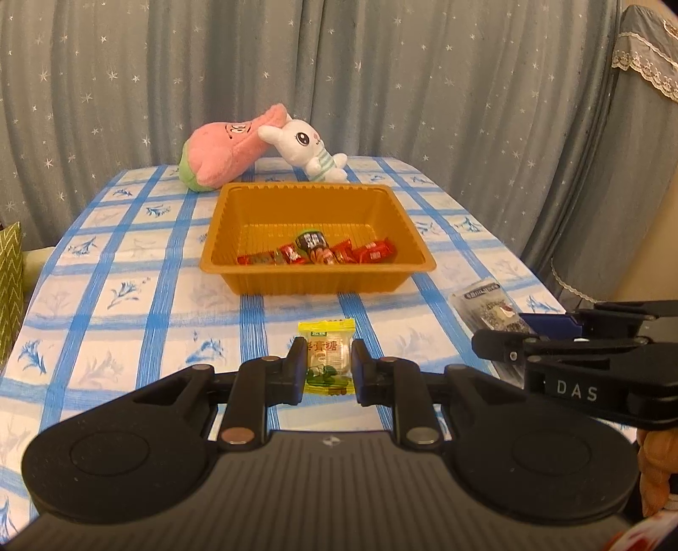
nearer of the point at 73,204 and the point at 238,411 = the point at 238,411
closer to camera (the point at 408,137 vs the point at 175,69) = the point at 175,69
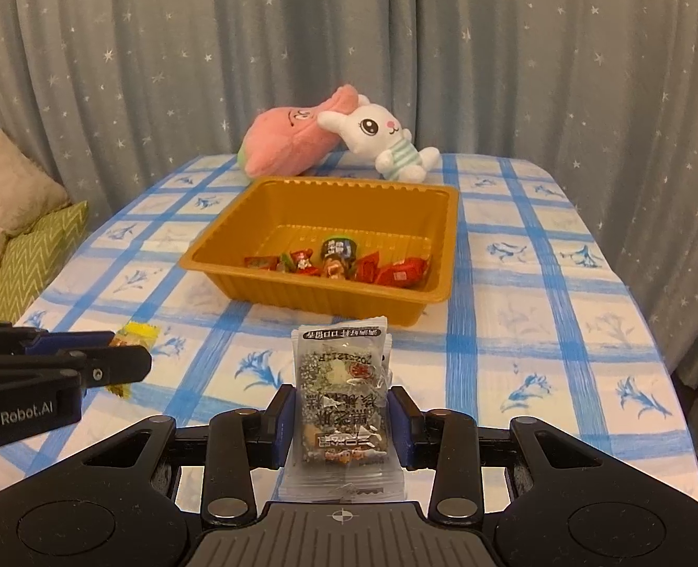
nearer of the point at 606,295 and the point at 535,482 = the point at 535,482
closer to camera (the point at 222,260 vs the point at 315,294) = the point at 315,294
